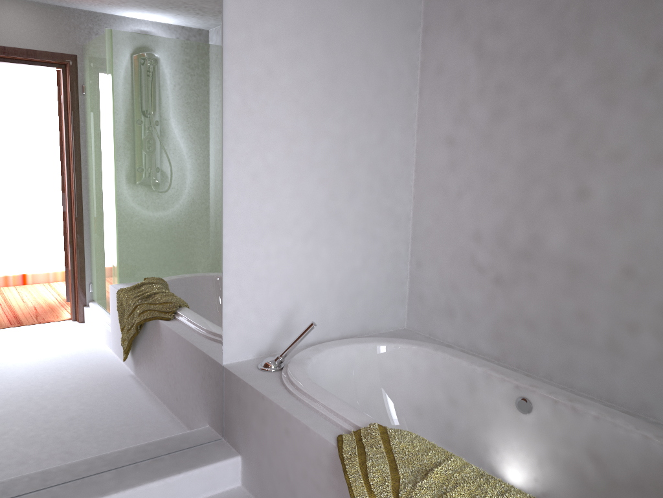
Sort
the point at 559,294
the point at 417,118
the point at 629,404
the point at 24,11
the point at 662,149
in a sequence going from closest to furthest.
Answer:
1. the point at 24,11
2. the point at 662,149
3. the point at 629,404
4. the point at 559,294
5. the point at 417,118

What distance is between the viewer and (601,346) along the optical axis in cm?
215

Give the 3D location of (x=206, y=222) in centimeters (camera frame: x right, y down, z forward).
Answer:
(-49, -10, 225)

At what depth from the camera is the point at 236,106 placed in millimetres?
2278

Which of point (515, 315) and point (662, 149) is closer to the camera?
point (662, 149)

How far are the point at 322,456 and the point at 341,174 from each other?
1.28 metres

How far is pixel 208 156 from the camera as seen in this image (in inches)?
87.3

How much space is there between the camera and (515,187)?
2406mm

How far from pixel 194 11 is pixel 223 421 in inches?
64.2

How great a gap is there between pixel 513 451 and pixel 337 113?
5.20ft

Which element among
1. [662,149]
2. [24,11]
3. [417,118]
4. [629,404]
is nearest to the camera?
[24,11]

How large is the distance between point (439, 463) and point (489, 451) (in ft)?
2.88

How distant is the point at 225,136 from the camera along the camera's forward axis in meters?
2.27

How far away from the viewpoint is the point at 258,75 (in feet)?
7.60

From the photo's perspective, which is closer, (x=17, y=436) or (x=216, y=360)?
(x=17, y=436)

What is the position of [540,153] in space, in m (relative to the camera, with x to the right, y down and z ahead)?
(0.84, -0.38, 2.30)

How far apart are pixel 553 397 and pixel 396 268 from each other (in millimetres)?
1043

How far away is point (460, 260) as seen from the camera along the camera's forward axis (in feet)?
8.79

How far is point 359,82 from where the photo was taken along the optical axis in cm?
261

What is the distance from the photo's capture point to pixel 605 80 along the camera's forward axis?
206cm

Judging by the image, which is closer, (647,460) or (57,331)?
(647,460)

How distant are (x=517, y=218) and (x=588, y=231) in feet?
1.05

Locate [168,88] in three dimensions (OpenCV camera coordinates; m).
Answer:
(-0.59, -0.58, 2.09)
